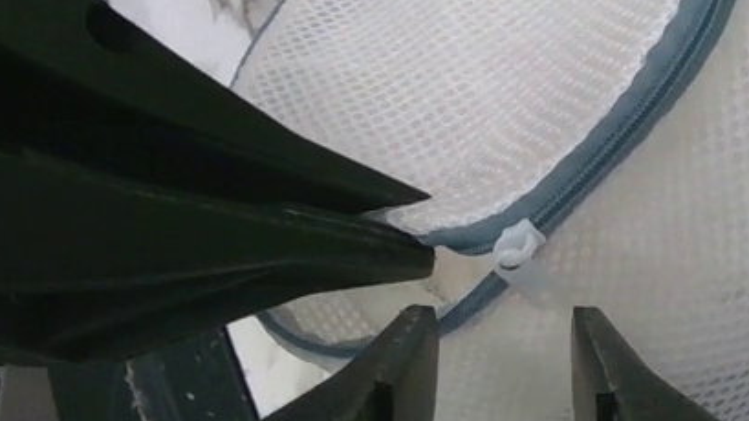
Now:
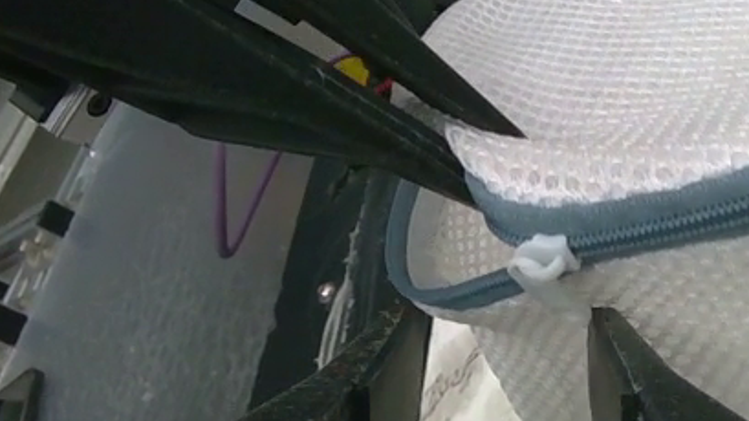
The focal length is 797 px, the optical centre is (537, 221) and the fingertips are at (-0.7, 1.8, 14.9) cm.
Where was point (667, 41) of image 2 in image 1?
[435, 74]
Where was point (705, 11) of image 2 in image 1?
[440, 37]
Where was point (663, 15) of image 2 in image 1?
[409, 57]
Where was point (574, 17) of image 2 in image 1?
[336, 97]
